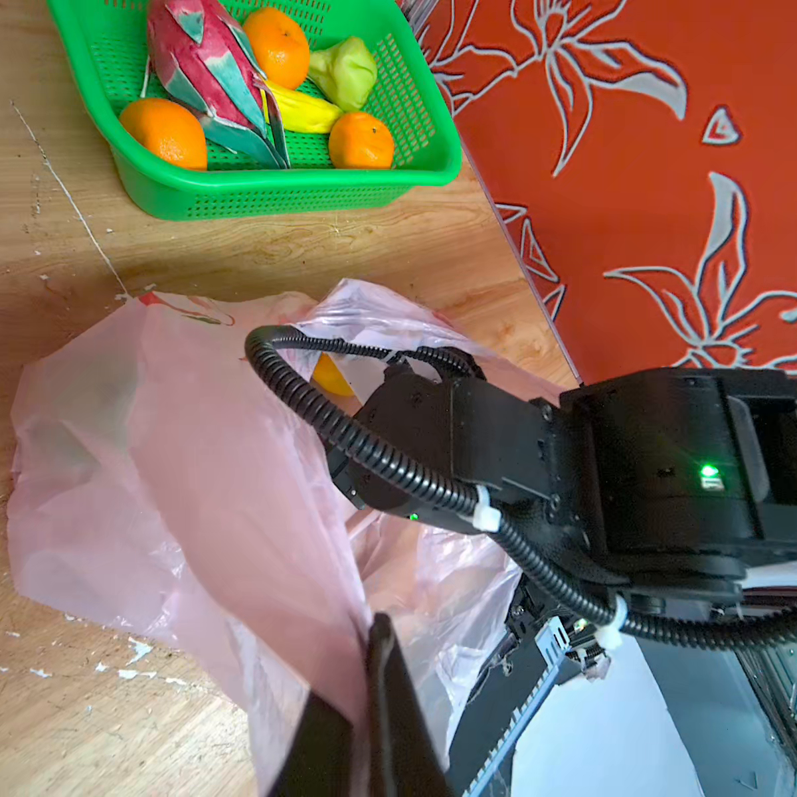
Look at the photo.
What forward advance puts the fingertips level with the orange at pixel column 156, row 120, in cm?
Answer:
33.1
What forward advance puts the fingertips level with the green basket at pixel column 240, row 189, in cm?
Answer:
30.1
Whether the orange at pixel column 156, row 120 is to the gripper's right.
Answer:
nope
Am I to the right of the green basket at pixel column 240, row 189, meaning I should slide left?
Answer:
yep
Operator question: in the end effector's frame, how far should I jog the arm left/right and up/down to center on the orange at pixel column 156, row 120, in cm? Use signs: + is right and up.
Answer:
(-15.3, 10.3)
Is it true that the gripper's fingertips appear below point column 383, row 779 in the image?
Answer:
nope
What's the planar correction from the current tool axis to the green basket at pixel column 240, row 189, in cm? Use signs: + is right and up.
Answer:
(-8.7, 5.9)
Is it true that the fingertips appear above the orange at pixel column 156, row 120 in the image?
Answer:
nope
